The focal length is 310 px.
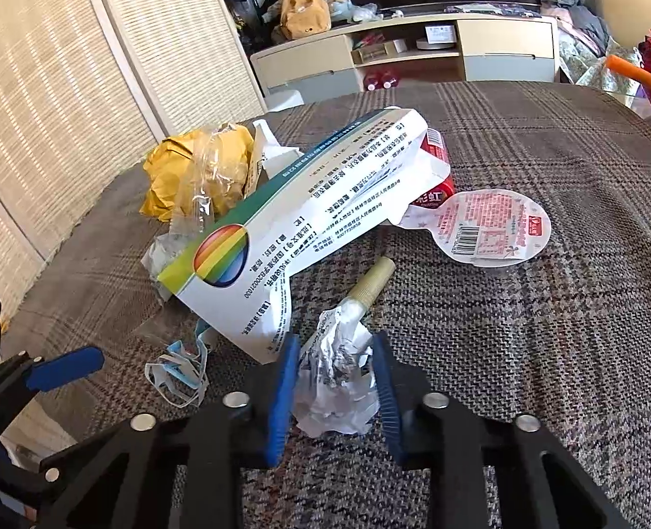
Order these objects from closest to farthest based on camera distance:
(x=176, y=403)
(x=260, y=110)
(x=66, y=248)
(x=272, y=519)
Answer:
(x=272, y=519) < (x=176, y=403) < (x=66, y=248) < (x=260, y=110)

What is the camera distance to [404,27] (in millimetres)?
1142

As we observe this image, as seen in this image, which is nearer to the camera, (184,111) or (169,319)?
(169,319)

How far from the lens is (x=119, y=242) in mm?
332

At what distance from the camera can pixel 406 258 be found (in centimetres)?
17.6

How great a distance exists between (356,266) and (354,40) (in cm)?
149.5

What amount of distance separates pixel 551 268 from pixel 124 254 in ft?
1.269

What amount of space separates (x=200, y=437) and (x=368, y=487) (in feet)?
0.247

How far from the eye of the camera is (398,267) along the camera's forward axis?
17.2 centimetres

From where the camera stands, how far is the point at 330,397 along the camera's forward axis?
0.115 m

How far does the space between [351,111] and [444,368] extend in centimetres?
35.8

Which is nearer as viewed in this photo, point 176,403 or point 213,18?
point 176,403

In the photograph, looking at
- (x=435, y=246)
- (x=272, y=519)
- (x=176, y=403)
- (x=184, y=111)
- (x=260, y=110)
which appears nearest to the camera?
(x=272, y=519)

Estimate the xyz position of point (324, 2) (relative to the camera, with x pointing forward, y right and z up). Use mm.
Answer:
(1118, -14, 1278)

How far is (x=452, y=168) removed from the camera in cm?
22.9

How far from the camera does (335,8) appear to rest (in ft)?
3.961

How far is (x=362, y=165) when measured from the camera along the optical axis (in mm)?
118

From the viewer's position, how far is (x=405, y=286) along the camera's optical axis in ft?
0.534

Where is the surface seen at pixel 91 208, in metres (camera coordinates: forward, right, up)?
(0.526, -0.505, 0.122)

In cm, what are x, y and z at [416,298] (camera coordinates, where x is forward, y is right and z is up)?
(15.6, 4.7, -1.8)

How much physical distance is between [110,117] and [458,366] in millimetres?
862

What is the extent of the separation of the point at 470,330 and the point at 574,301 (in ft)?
0.201

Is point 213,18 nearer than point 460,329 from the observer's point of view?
No
